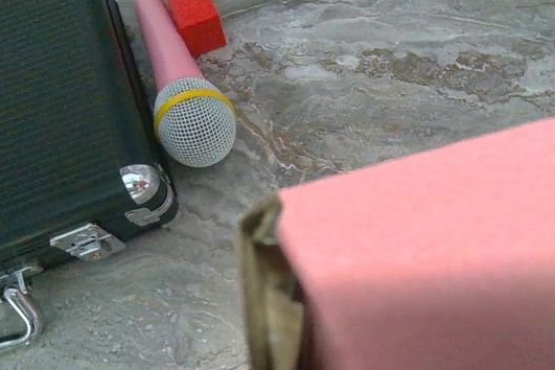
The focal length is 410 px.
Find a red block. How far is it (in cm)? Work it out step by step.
Pixel: (194, 15)
Edges: (174, 20), (214, 4)
Span in the image = √((214 - 174)² + (20 - 4)²) = 43 px
True span ≈ 3.1 cm
Distance = focal length · true span / span in the image = 410 · 3.1 / 43 = 29.6 cm
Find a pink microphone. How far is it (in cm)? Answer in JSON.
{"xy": [194, 115], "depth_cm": 24.0}
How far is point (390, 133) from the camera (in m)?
0.28
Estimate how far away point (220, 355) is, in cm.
24.3
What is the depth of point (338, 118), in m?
0.29
